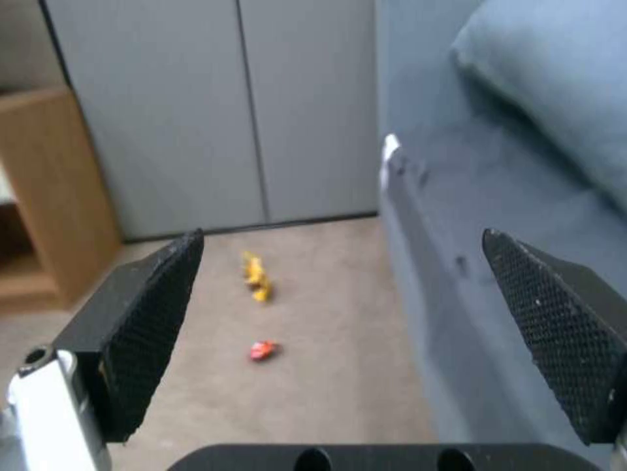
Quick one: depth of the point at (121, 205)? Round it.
121 centimetres

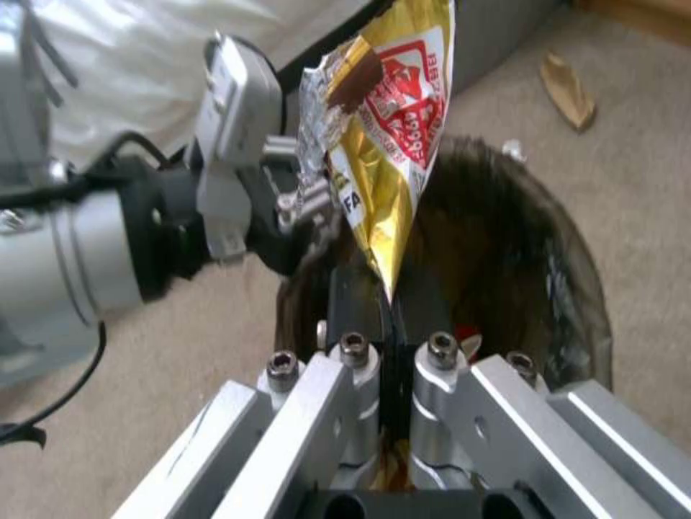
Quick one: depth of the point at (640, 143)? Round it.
72 centimetres

